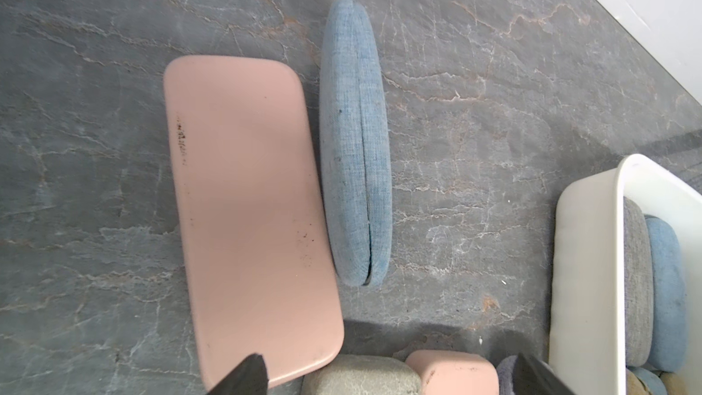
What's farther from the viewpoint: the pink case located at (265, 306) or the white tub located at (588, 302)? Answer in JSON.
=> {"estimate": "white tub"}
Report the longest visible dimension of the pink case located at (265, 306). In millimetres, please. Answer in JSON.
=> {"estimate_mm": 162}
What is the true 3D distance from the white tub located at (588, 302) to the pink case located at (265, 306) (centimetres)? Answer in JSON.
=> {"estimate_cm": 24.3}
